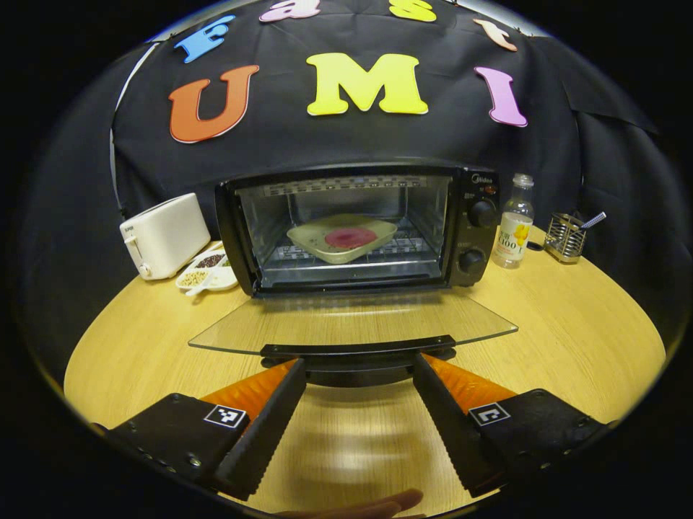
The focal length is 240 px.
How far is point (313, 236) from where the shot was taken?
1.168ft

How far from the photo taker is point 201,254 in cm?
45.4

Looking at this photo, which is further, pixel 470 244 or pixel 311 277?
pixel 311 277

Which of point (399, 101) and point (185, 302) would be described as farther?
point (399, 101)

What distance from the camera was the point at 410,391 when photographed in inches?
7.04

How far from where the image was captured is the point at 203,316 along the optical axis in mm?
294

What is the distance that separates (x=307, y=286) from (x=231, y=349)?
138mm

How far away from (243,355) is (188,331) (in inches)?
4.47

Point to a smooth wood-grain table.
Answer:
(572, 346)

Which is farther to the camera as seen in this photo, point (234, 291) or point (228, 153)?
point (228, 153)

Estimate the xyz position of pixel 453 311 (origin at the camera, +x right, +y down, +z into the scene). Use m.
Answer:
(0.139, 0.077, 0.270)

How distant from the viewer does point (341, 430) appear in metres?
0.145

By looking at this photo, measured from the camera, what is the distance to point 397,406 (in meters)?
0.165

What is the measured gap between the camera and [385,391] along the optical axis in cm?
18.3

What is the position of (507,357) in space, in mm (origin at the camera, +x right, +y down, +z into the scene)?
(172, 121, 182)

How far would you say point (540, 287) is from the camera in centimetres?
28.2

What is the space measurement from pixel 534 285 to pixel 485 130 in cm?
51.8

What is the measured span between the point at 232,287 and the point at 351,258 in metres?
0.215
